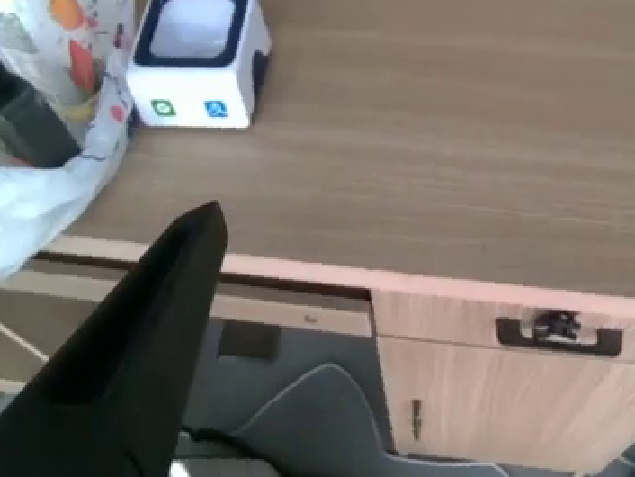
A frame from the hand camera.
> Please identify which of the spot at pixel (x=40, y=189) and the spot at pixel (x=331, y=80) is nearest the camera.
the spot at pixel (x=40, y=189)
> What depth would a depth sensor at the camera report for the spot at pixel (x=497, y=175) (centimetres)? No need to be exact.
46 cm
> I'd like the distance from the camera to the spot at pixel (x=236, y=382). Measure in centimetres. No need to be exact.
113 cm
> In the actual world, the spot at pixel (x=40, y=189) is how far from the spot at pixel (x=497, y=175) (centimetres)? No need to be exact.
34 cm
